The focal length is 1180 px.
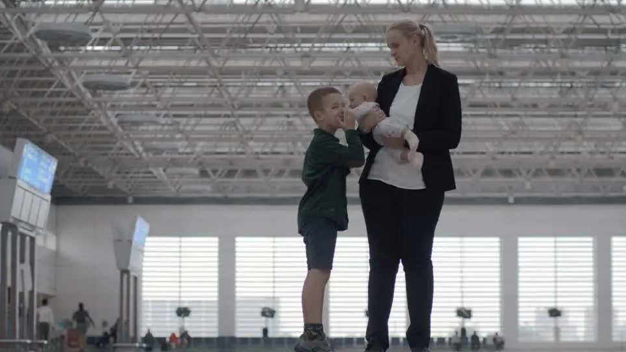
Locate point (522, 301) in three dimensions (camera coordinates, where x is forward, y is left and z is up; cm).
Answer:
(5513, -984, -590)

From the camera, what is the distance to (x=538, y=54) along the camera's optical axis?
3092cm

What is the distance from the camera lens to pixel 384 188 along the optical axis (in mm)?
6379

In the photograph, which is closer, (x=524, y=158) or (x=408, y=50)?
(x=408, y=50)

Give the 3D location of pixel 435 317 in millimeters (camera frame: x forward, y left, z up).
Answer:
(55889, -5828, -6711)

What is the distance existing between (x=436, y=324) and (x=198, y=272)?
11.5m

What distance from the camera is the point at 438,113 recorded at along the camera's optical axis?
6.52 metres

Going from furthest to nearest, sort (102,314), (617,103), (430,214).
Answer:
1. (102,314)
2. (617,103)
3. (430,214)

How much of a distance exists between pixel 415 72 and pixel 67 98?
3149 centimetres

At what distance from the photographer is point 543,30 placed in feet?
102

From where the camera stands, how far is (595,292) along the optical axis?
5511 centimetres

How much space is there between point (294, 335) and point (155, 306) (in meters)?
6.75

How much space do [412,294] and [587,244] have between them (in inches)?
1997

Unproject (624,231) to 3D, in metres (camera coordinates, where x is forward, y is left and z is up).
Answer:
(55.34, -14.75, -2.64)

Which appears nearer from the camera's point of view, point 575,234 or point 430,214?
point 430,214

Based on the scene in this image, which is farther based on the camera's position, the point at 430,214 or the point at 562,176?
the point at 562,176

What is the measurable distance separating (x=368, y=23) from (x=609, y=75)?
9.62m

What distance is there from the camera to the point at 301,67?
32.4 m

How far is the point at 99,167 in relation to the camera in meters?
49.7

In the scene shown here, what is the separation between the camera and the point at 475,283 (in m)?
55.3

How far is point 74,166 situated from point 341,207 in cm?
4670

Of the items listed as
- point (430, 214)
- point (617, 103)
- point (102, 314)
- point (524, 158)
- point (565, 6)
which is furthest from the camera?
point (102, 314)

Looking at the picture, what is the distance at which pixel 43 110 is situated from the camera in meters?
38.8
